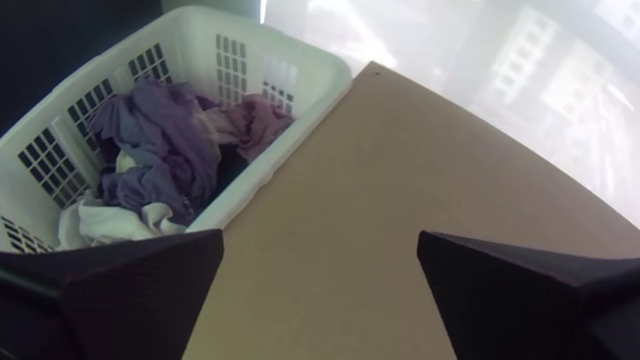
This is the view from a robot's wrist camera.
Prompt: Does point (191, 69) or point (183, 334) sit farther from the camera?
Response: Point (191, 69).

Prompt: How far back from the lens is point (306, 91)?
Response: Roughly 54.6 cm.

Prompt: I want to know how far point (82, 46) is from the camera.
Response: Roughly 88.9 cm.

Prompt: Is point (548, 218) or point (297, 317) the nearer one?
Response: Point (297, 317).

